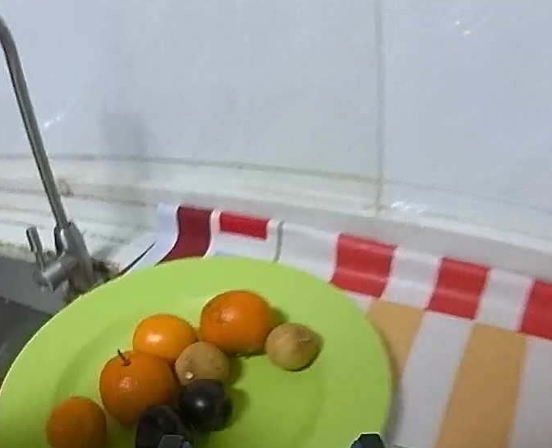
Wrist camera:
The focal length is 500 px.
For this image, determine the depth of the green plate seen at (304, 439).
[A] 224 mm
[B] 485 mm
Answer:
A
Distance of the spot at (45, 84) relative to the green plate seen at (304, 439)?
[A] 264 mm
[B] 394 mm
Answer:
B
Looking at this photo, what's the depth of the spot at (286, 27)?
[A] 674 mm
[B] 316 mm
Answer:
B
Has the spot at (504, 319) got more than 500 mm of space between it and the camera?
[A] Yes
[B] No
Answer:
B
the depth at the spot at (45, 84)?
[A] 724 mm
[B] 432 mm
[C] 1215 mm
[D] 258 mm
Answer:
B
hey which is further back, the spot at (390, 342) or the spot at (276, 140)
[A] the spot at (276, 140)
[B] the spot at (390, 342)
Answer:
A
